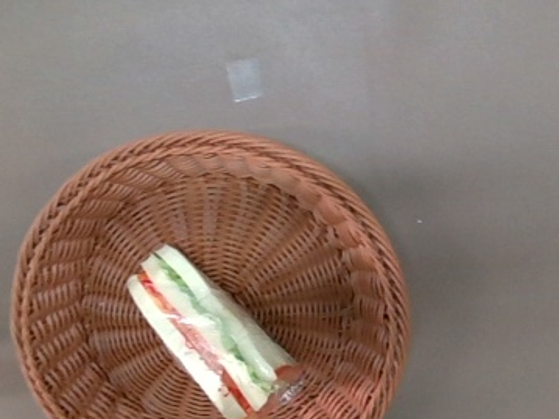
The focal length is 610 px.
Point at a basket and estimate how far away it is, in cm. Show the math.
Location: (89, 365)
Opposite edges: (11, 316), (408, 316)
Size in the image = 408 - 11 = 397 px
Physical size ≈ 29.7 cm
Depth = focal length * physical size / size in the image = 610 * 29.7 / 397 = 45.6 cm
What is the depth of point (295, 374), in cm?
42.8
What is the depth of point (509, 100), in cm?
47.0
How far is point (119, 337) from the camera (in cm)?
49.8
